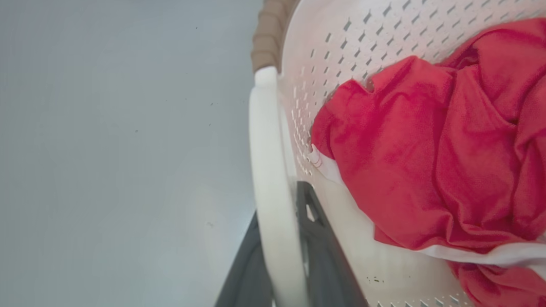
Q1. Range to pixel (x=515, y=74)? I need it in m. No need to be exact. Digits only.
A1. 0.15

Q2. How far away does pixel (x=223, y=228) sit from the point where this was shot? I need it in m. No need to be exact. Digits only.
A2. 0.24

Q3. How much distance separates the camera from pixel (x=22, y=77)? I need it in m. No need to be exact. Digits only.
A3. 0.28

